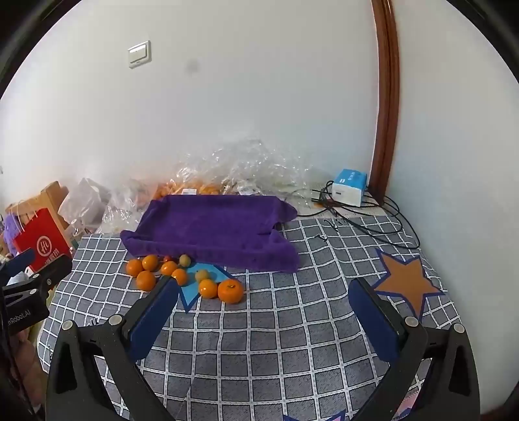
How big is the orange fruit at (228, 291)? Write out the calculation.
Real size: about 4.1 cm
Edge pixels: (217, 291), (243, 291)
Size in the image = 243 - 217 = 26 px
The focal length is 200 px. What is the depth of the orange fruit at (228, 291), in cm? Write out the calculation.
Distance = focal length * real size / size in the image = 200 * 4.1 / 26 = 31.5 cm
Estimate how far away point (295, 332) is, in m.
0.260
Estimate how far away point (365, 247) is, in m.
0.394
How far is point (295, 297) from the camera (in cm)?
31.3
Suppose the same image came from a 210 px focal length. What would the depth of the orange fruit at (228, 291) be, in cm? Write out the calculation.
Distance = focal length * real size / size in the image = 210 * 4.1 / 26 = 33.1 cm
